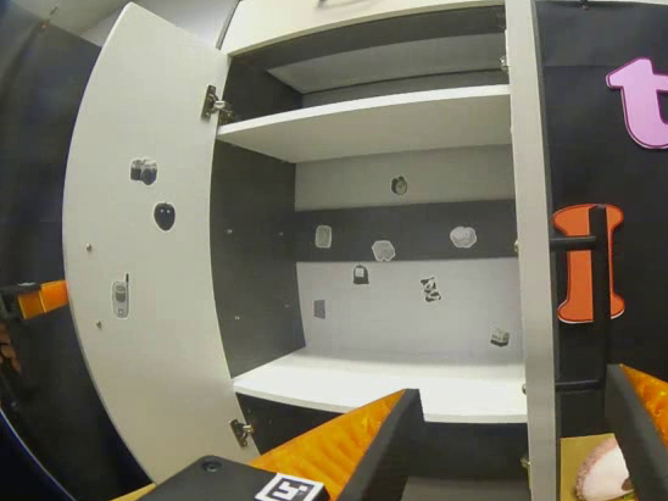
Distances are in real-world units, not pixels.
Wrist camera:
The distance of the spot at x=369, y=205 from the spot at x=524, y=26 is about 638 millimetres.
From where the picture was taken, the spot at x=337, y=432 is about 122 millimetres away.
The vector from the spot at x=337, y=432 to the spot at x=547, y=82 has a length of 982 millimetres.
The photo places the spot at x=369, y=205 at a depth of 806 millimetres.
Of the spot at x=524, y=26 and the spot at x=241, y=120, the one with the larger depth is the spot at x=241, y=120.
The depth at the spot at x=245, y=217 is 734 millimetres.
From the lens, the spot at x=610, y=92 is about 702 millimetres away.
